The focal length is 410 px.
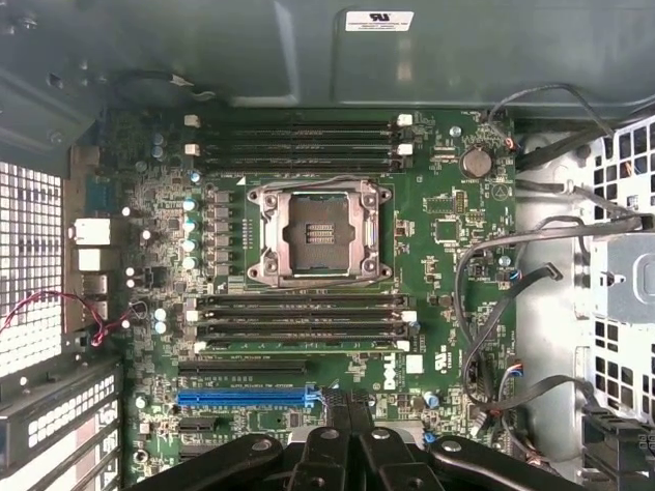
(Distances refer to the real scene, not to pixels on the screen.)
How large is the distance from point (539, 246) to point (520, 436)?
0.143m

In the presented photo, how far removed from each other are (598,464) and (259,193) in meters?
0.279

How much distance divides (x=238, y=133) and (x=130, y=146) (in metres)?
0.081

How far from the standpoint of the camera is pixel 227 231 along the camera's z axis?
29.6 centimetres

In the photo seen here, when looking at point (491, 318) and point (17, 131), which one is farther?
point (491, 318)

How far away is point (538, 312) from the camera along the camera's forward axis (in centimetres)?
31.5

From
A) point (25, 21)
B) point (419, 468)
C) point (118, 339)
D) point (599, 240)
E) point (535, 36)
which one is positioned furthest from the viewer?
point (118, 339)

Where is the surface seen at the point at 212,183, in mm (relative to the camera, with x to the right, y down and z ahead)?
(-84, -45, 299)

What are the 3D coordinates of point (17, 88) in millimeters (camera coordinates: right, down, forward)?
(-145, -73, 189)

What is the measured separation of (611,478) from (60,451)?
31.5 cm

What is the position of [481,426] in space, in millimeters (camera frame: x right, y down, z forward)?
(111, 130, 290)

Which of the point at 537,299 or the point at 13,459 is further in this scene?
the point at 537,299

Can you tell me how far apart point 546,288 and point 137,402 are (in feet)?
1.051

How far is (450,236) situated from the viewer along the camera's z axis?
30.0 centimetres

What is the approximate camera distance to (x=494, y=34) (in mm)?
204

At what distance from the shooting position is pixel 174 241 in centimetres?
29.8

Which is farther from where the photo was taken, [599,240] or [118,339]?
[118,339]

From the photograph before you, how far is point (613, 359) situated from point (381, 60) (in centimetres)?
26.2

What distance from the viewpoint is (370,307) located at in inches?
11.64

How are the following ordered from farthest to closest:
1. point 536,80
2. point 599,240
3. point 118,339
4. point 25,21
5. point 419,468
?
point 118,339, point 536,80, point 599,240, point 25,21, point 419,468

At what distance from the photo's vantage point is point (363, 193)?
0.295 metres

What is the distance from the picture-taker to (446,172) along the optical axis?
11.87 inches

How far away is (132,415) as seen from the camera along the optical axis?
29.6 centimetres
